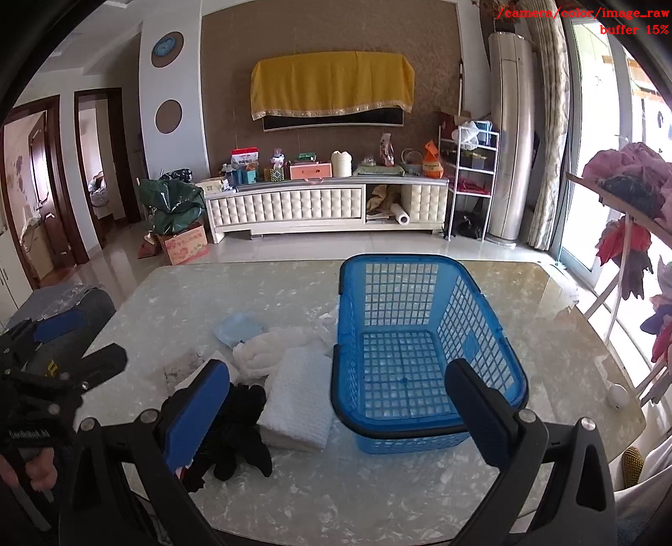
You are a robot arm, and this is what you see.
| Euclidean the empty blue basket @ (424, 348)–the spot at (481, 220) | 173.0 cm |
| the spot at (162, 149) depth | 157.3 cm |
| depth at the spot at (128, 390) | 29.8 cm |
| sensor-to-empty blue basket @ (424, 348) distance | 37.3 cm |
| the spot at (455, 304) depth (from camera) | 33.9 cm |
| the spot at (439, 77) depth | 132.2 cm |
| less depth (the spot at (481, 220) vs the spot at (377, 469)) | The spot at (377, 469) |
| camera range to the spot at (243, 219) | 166.2 cm |
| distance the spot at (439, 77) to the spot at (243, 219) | 181.4 cm |
